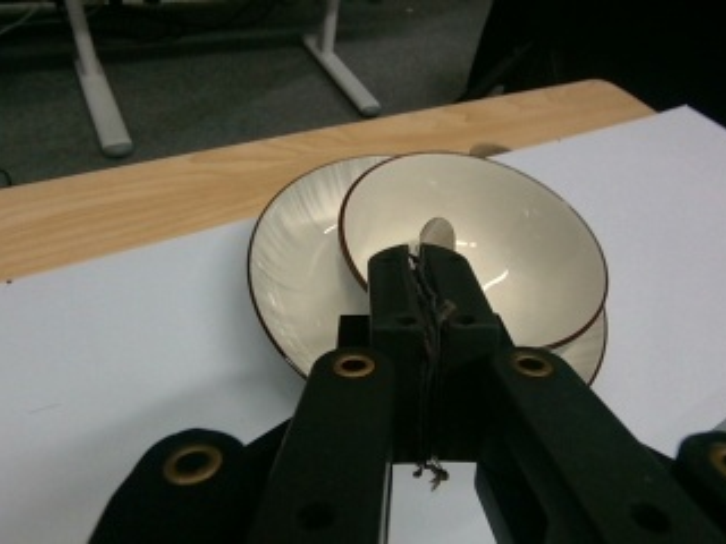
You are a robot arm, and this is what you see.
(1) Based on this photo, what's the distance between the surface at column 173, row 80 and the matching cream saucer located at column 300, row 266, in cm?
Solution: 151.4 cm
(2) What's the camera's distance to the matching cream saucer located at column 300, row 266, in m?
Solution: 0.261 m
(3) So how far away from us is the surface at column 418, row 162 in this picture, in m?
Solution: 0.234 m
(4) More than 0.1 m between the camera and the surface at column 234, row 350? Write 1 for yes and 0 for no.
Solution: 1
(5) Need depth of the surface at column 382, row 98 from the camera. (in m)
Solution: 1.642 m
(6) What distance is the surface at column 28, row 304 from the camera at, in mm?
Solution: 233 mm
